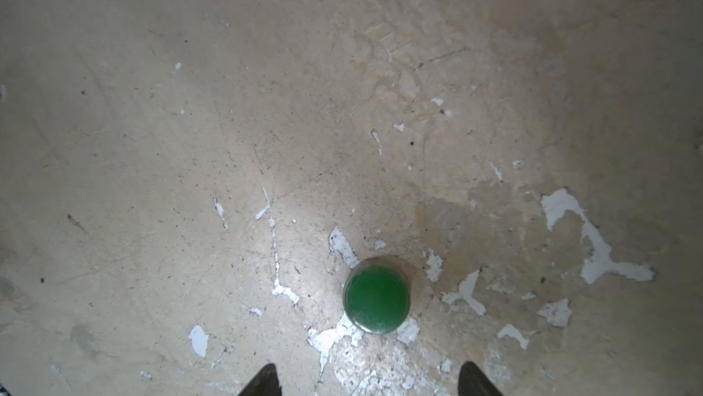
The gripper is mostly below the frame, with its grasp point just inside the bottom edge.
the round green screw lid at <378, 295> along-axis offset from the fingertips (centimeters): 4
